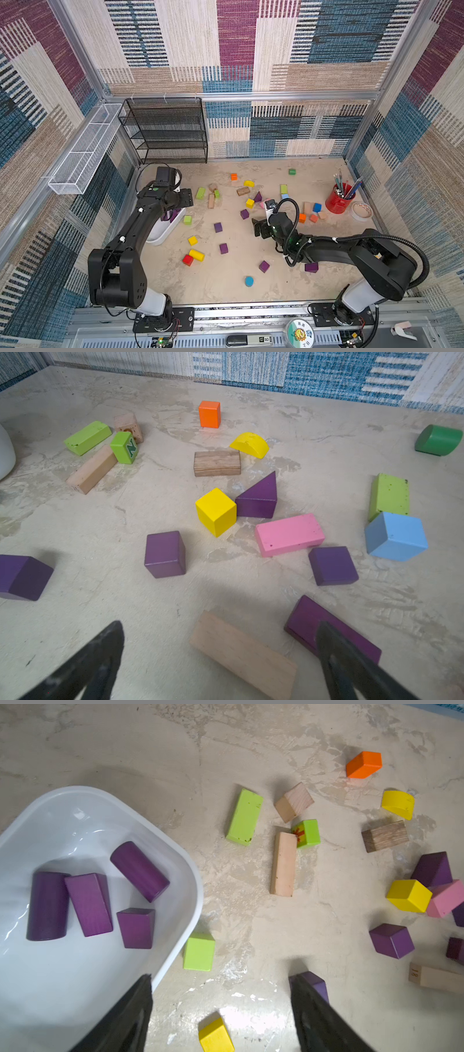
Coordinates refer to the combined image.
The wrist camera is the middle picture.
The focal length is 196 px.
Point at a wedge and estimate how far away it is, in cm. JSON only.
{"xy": [260, 497], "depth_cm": 19.6}
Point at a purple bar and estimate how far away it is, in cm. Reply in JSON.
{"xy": [306, 616], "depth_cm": 15.1}
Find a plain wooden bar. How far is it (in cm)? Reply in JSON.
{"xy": [244, 654], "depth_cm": 14.0}
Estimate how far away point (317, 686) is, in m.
0.140
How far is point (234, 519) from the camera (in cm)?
20.9
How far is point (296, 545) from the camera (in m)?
0.187
